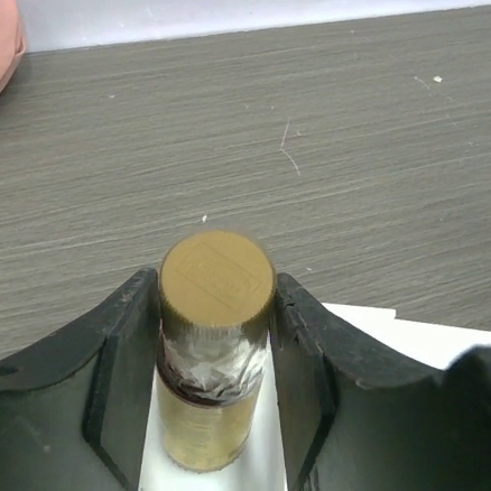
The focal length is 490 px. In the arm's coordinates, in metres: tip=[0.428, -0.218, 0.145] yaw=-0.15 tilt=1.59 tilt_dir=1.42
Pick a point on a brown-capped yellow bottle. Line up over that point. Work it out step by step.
Brown-capped yellow bottle: at (215, 272)
Where the gripper would land: (213, 282)
Offset right in the picture ≈ 0.001 m
Offset up in the picture ≈ -0.010 m (measured parallel to the ground, though from here the point appears above the landing spot)
Picture right, in the arm's axes = (cos(yaw), sin(yaw)) = (cos(-0.15), sin(-0.15)) = (0.989, -0.149)
Picture up, in the arm's axes = (-sin(yaw), cos(yaw)) = (0.149, 0.989)
Move = offset right × picture right + offset up × picture up = 0.001 × (0.989, -0.149) + (-0.010) × (0.149, 0.989) = (-0.001, -0.010) m
New position = tip + move = (0.428, -0.218) + (-0.001, -0.010) = (0.427, -0.228) m
Distance to move = √((-0.001)² + (-0.010)²) = 0.010 m
Lined up before moving (within 0.02 m)? 0.010 < 0.02, so yes
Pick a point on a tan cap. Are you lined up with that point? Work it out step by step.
Tan cap: at (214, 334)
Where the gripper would land: (213, 282)
Offset right in the picture ≈ 0.000 m
Offset up in the picture ≈ -0.026 m
Picture right, in the arm's axes = (cos(yaw), sin(yaw)) = (cos(-0.15), sin(-0.15)) = (0.989, -0.149)
Picture up, in the arm's axes = (-sin(yaw), cos(yaw)) = (0.149, 0.989)
Move = offset right × picture right + offset up × picture up = 0.000 × (0.989, -0.149) + (-0.026) × (0.149, 0.989) = (-0.004, -0.026) m
New position = tip + move = (0.428, -0.218) + (-0.004, -0.026) = (0.424, -0.244) m
Distance to move = √((-0.004)² + (-0.026)²) = 0.026 m
Lined up (within 0.02 m)? 0.026 ≥ 0.02, so no
